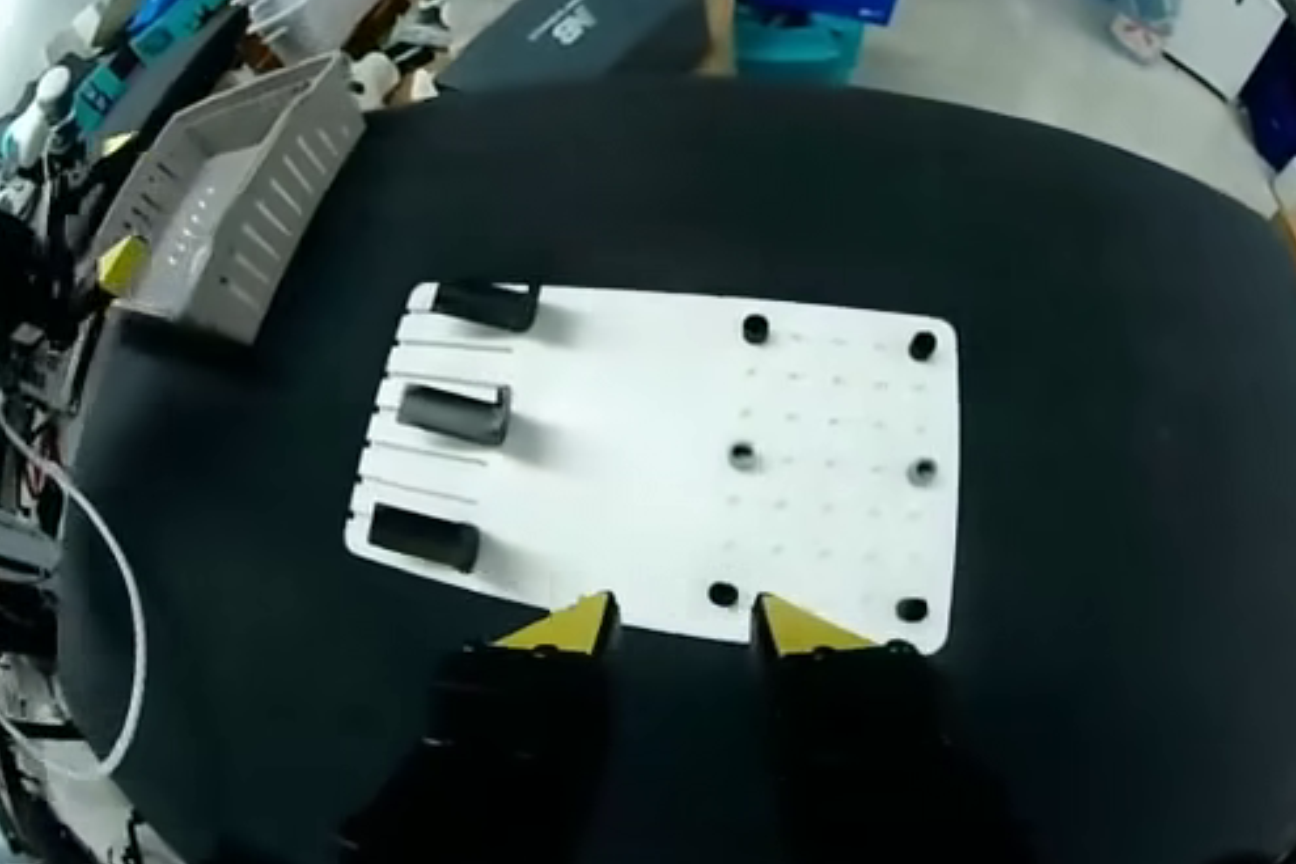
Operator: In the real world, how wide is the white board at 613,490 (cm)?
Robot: about 16cm
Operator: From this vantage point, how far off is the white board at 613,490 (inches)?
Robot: about 10in
